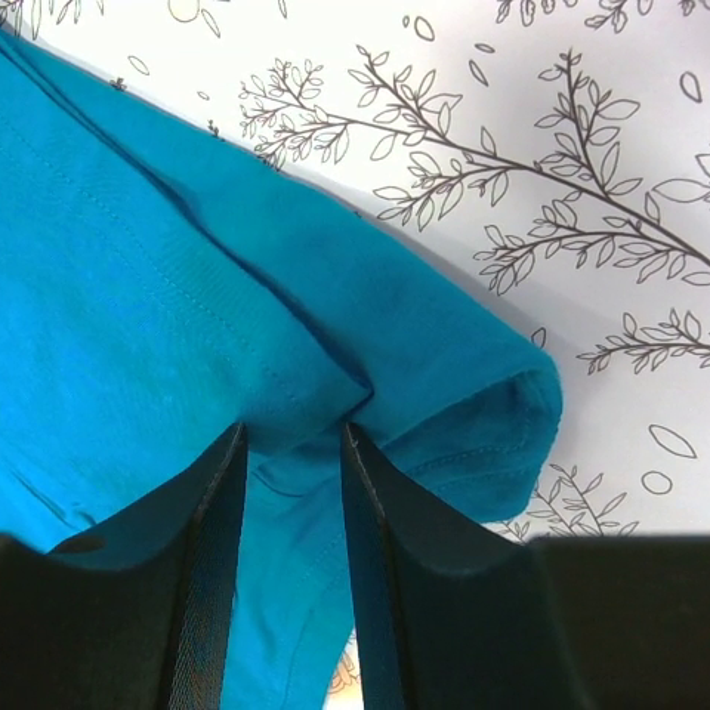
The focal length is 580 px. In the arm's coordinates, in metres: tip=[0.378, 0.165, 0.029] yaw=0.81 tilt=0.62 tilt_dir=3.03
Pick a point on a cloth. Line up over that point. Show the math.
Cloth: at (71, 284)
Spot straight below the gripper: (292, 436)
Error right in the picture ≈ -0.065 m
Error up in the picture ≈ 0.033 m
Picture right, in the arm's axes = (cos(yaw), sin(yaw)) = (cos(0.81), sin(0.81)) = (0.689, 0.724)
Picture up, in the arm's axes = (-sin(yaw), cos(yaw)) = (-0.724, 0.689)
Move = error right * picture right + error up * picture up = -0.065 * (0.689, 0.724) + 0.033 * (-0.724, 0.689) = (-0.069, -0.024) m
Target = tip + move = (0.378, 0.165) + (-0.069, -0.024) = (0.309, 0.141) m
Length of the move = sqrt((-0.069)^2 + (-0.024)^2) = 0.073 m
Lined up to begin with (within 0.02 m)? 0.073 >= 0.02, so no
